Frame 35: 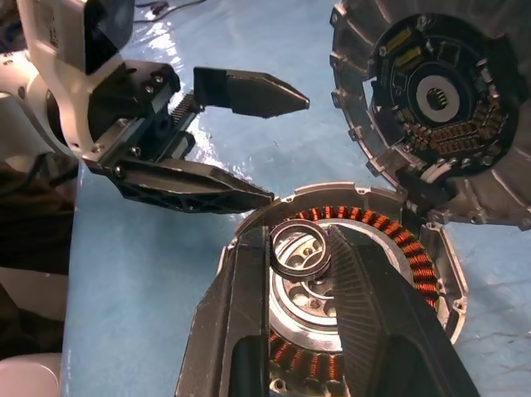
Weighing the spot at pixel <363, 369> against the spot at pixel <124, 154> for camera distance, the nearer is the spot at pixel <363, 369>.
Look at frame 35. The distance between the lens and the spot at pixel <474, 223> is 111 mm.
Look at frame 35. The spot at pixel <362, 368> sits 66 mm from the camera.
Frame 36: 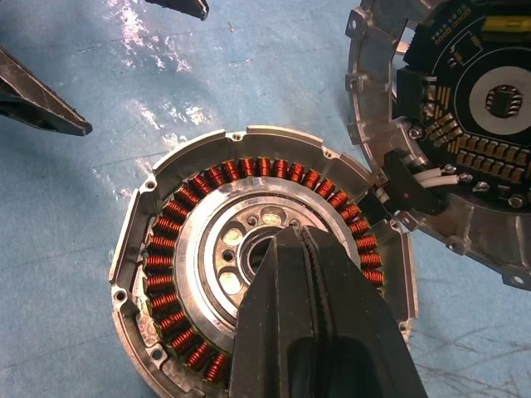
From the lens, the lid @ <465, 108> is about 83 mm away.
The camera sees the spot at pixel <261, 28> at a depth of 179 mm.
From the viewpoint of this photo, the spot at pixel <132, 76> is 158 mm away.
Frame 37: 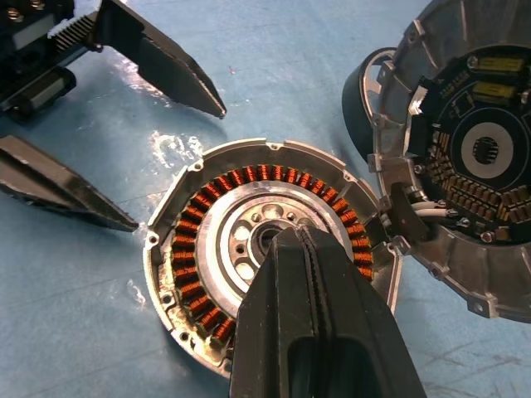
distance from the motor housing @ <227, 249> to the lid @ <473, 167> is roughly 83 mm
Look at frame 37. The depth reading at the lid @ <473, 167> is 102 mm.
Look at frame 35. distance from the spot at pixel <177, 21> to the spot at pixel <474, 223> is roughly 558 mm
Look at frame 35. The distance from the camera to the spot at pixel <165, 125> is 195 mm.
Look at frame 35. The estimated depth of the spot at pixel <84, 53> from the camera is 149 mm.
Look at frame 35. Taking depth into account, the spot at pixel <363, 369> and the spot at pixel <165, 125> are 170 mm apart.
